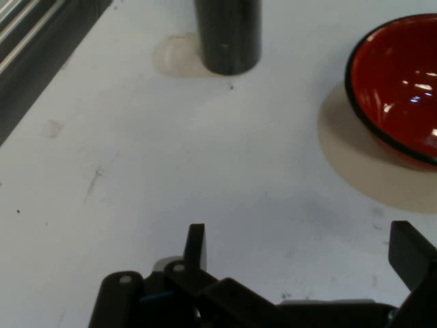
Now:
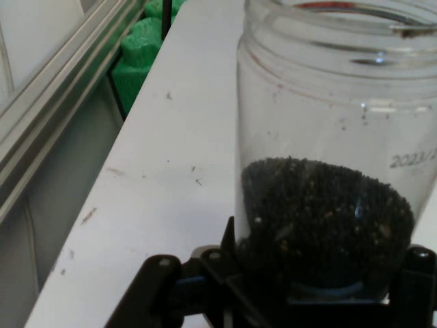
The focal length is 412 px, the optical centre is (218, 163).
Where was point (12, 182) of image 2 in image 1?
out of view
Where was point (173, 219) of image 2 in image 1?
out of view
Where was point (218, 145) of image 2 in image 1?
out of view
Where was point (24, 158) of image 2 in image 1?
out of view
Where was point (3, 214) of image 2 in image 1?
out of view
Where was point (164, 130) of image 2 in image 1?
out of view
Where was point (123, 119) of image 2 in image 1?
out of view
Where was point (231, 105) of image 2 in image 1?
out of view
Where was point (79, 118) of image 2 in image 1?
out of view
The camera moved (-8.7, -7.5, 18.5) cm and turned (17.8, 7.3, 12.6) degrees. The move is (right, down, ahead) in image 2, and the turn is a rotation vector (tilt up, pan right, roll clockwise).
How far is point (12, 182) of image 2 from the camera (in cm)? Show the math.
Same point in image 1: out of view, so can't triangulate
Depth by eye ≈ 46.9 cm
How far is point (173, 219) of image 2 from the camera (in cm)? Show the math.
Same point in image 1: out of view, so can't triangulate
Depth by eye ≈ 34.1 cm
